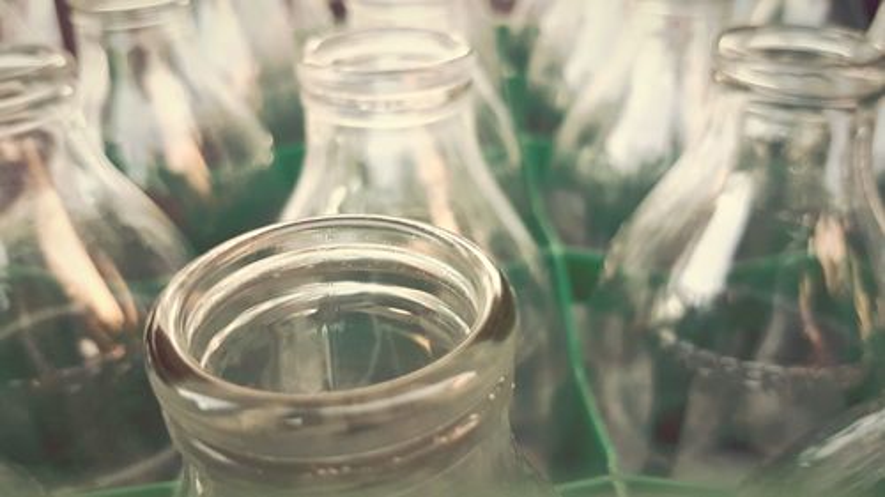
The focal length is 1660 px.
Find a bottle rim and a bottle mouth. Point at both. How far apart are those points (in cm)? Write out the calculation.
Bottle rim: at (269, 237), depth ≈ 23.3 cm
Bottle mouth: at (331, 344), depth ≈ 24.2 cm
Offset across the image ≈ 1.7 cm
Depth offset = 24.2 − 23.3 = 0.9 cm
Distance = √(offset across the image² + depth offset²) = √(1.7² + 0.9²) = 1.9 cm
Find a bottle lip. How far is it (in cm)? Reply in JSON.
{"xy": [326, 407], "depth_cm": 19.7}
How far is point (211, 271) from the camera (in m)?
0.23
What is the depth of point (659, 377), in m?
0.33
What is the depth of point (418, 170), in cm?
30.4
